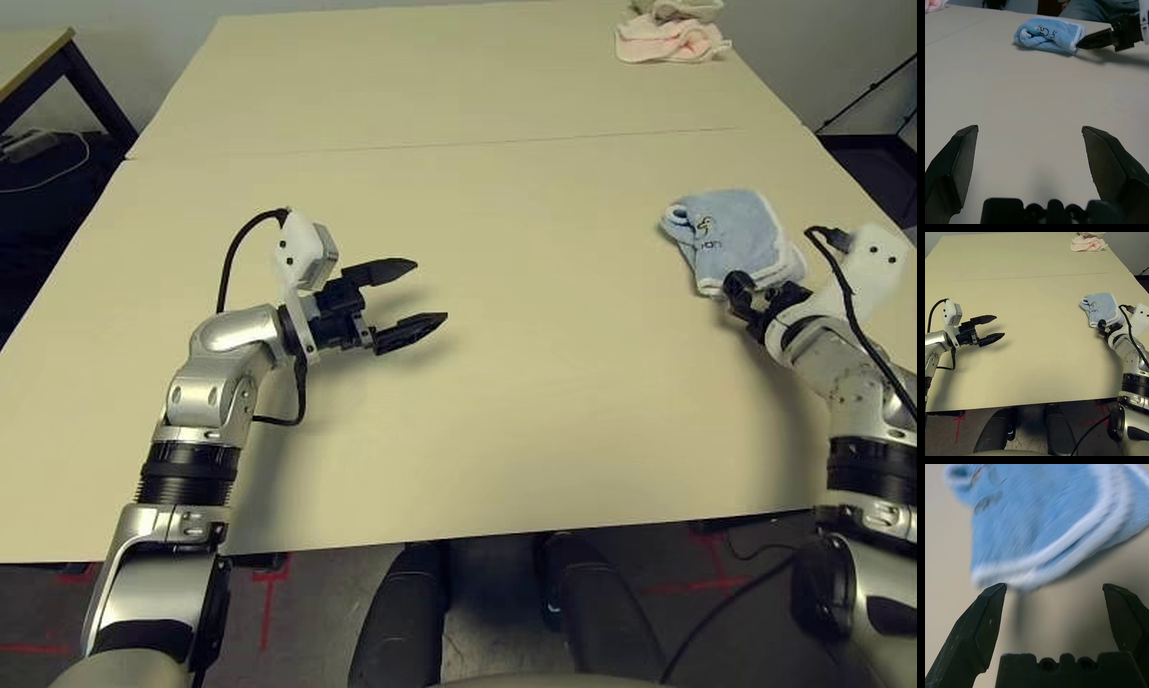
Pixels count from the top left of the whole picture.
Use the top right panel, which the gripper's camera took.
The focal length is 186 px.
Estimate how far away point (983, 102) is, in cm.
29.0
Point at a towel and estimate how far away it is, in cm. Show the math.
Pixel: (1050, 34)
Endpoints: (1017, 29), (1080, 39)
Size in the image = √((1080 - 1017)² + (39 - 29)²) = 64 px
Actual size ≈ 14.6 cm
Depth = focal length · actual size / size in the image = 186 · 14.6 / 64 = 42.4 cm
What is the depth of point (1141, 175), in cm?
7.5
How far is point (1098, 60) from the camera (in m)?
0.407
